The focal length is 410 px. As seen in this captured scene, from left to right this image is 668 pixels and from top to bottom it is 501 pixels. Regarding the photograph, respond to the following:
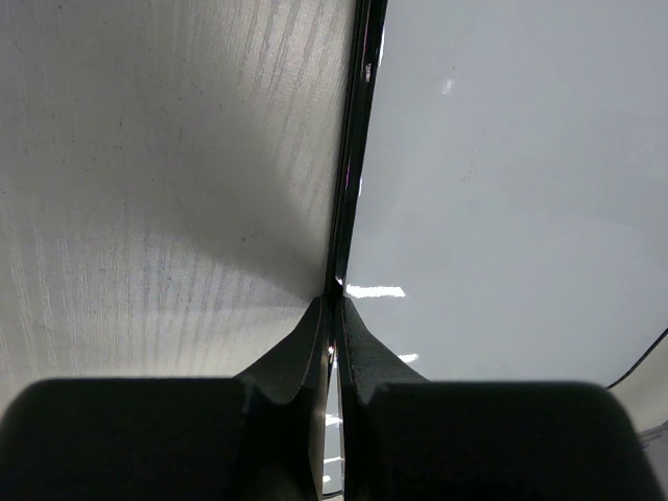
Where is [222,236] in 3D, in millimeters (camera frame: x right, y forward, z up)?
(-33, 118, 6)

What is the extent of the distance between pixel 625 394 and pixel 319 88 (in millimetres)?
431

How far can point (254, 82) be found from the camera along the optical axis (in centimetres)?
9.6

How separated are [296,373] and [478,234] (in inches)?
4.28

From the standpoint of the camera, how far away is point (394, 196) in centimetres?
13.4

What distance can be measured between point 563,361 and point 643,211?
0.418 ft

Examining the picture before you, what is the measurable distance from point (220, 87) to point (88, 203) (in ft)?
0.140

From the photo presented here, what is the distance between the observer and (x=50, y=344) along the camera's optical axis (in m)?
0.120

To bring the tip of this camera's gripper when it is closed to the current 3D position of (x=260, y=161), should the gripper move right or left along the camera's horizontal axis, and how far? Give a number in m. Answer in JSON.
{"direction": "left", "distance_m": 0.019}

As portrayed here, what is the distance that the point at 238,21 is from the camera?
8.7cm

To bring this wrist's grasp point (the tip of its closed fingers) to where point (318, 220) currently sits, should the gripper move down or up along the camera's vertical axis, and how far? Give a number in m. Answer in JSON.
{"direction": "up", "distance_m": 0.028}

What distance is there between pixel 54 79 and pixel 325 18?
0.058 meters

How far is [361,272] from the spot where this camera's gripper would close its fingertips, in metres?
0.016

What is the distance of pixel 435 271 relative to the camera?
16.7 centimetres

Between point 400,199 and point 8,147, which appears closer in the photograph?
point 8,147

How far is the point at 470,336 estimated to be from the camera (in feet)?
0.690

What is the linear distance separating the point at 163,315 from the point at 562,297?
0.659 ft

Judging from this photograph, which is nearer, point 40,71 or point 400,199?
point 40,71

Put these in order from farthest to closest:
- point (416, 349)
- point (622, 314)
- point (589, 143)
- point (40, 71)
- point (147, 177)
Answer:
point (622, 314), point (416, 349), point (589, 143), point (147, 177), point (40, 71)

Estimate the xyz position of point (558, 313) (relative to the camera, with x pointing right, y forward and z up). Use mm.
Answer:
(127, 233, -32)

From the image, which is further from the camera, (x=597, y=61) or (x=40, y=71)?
(x=597, y=61)

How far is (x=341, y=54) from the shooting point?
100mm

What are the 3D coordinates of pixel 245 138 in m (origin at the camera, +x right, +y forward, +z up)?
(-0.023, 0.103, 0.030)

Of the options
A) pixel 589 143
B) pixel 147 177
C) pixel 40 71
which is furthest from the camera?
pixel 589 143

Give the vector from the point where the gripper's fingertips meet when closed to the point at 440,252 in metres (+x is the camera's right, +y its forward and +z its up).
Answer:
(0.042, 0.010, 0.019)

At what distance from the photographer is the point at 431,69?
0.112 metres

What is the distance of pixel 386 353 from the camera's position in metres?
0.092
